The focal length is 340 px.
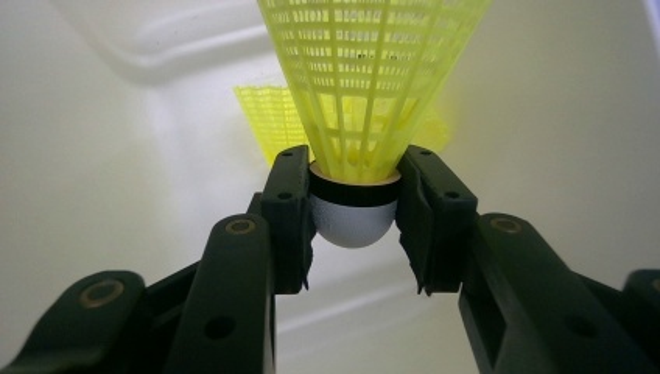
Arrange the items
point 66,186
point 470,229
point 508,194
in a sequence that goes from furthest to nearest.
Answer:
1. point 508,194
2. point 66,186
3. point 470,229

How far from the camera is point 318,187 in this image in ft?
0.323

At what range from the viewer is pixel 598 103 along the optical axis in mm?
236

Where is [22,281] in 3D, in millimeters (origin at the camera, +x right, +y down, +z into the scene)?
(-181, 56, 197)

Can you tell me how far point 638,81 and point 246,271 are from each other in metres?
0.308

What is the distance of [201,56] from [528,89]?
0.220 m

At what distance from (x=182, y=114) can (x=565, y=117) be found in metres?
0.258

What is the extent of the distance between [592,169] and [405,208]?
0.212m

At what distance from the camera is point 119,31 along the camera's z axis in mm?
208

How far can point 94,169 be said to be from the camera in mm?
203

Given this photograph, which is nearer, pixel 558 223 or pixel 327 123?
pixel 327 123

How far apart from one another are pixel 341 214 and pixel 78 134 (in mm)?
192

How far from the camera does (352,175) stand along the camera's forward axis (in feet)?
0.313

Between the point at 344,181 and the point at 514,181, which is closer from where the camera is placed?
the point at 344,181

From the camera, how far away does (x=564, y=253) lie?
0.229m

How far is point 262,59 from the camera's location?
21.5cm

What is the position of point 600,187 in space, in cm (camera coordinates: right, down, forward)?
(18.9, 0.1, 23.3)

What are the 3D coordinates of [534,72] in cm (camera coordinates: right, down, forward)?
(14.3, -7.9, 23.3)

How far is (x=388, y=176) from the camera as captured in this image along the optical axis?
101 millimetres

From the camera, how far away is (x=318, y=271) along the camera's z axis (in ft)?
0.703

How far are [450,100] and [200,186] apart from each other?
173mm

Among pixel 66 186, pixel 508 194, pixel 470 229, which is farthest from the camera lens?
pixel 508 194

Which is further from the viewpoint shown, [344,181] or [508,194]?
[508,194]
